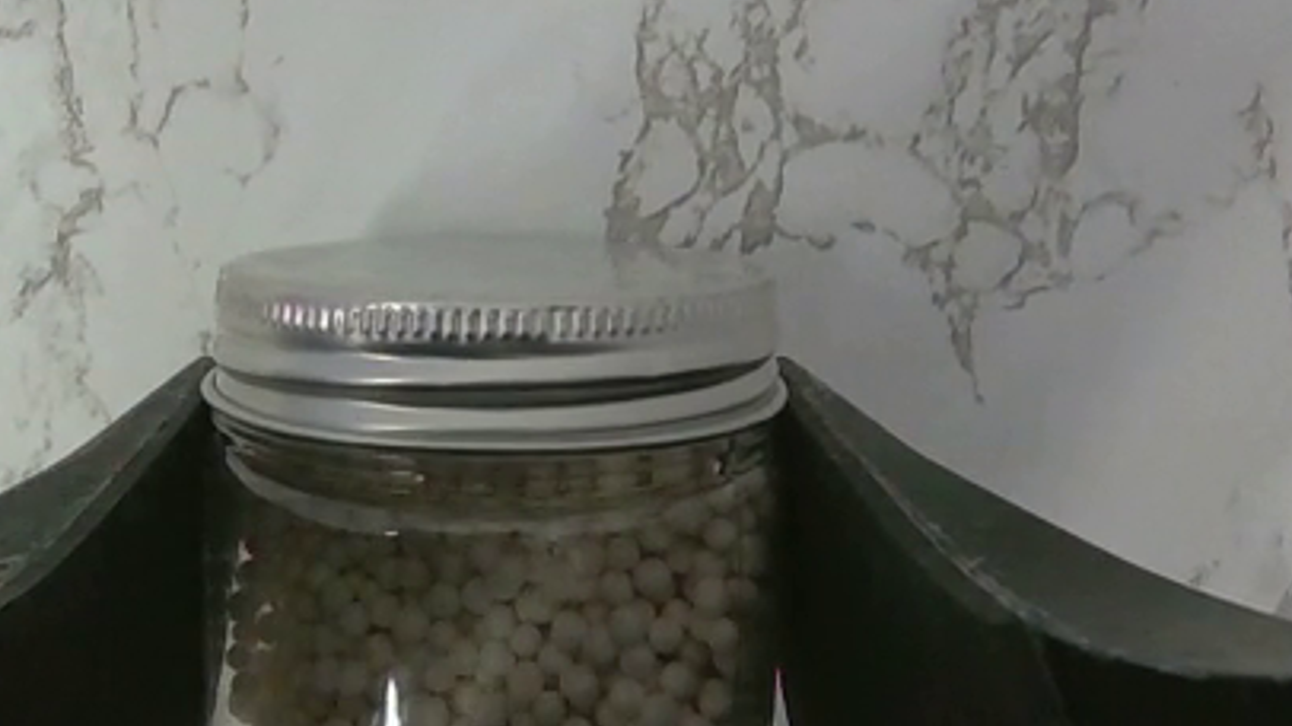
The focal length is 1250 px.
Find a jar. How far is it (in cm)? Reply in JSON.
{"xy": [494, 504], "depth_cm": 11.1}
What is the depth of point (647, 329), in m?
0.119
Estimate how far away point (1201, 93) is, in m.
0.165
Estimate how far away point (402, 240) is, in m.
0.159
